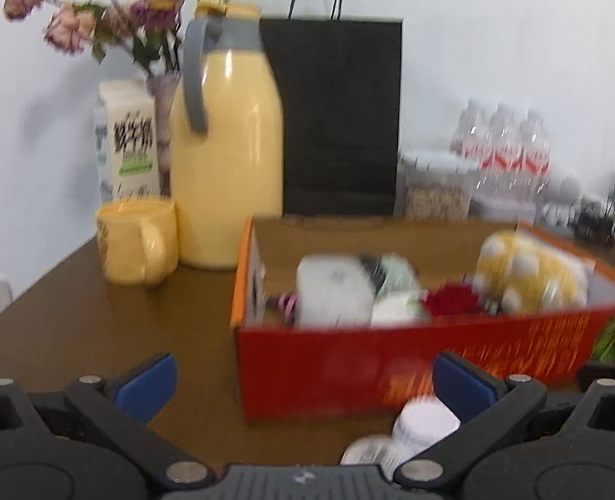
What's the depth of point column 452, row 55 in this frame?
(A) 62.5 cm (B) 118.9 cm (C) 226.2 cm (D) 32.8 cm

A

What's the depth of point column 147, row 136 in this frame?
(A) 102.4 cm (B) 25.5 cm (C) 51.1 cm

C

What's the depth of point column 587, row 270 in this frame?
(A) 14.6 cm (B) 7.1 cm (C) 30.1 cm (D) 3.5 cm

C

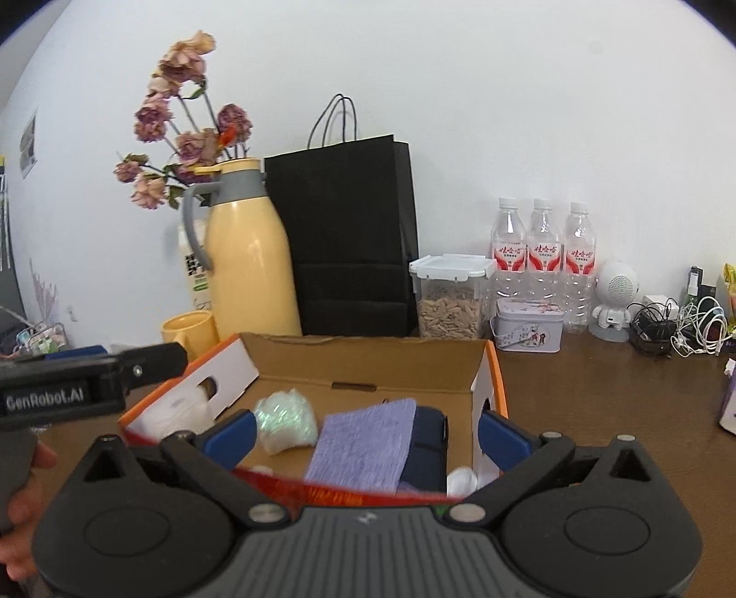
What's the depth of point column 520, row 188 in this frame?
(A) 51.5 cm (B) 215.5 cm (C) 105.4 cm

A

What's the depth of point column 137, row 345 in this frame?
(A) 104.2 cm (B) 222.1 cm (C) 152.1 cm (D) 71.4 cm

A

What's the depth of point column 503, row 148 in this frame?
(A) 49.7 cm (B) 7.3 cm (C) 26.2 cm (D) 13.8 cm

A

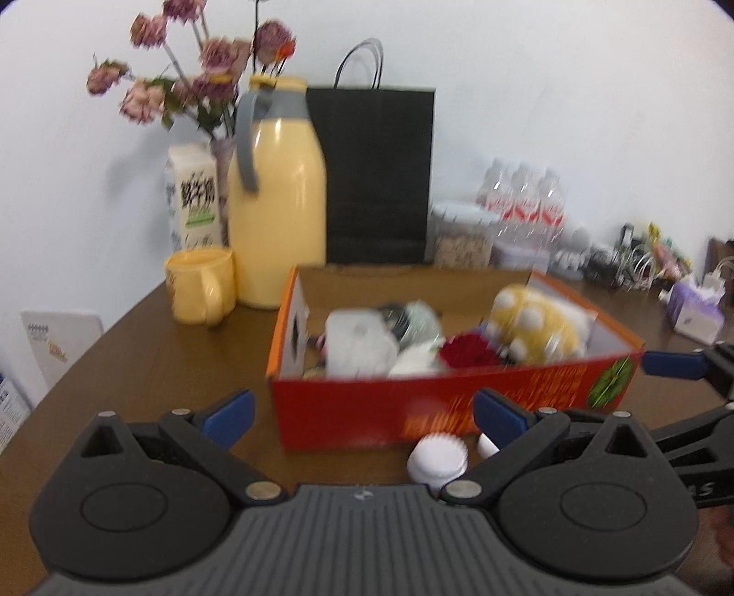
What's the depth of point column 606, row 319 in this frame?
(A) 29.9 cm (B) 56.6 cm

A

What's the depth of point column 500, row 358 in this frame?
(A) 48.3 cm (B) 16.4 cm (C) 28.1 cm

C

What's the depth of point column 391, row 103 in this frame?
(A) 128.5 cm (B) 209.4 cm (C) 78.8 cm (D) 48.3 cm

D

